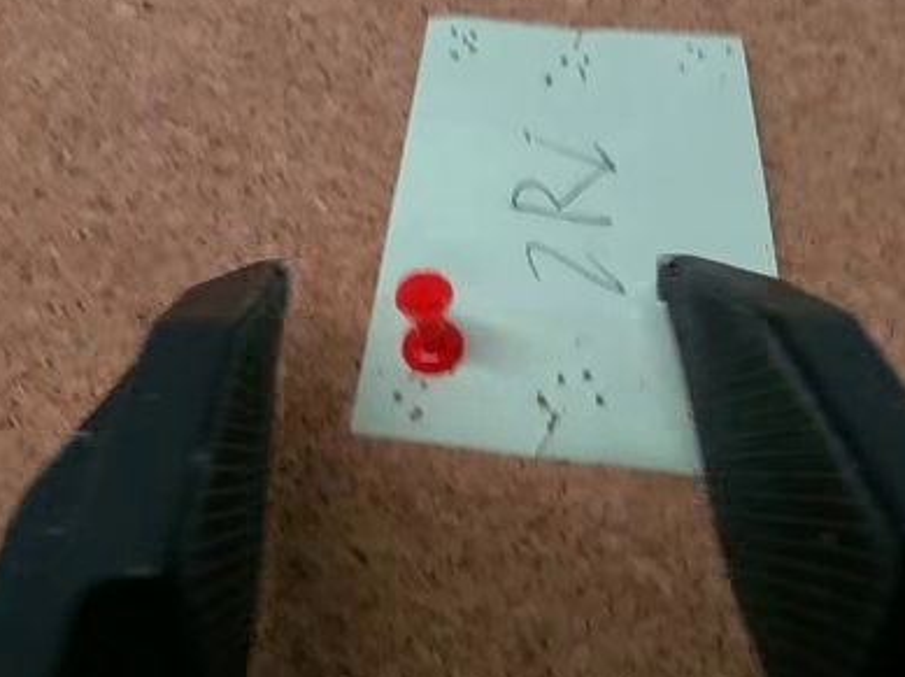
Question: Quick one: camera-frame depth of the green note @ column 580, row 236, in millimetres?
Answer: Roughly 122 millimetres from the viewpoint.

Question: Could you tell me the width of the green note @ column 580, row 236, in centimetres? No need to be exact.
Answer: It's about 5 centimetres across.

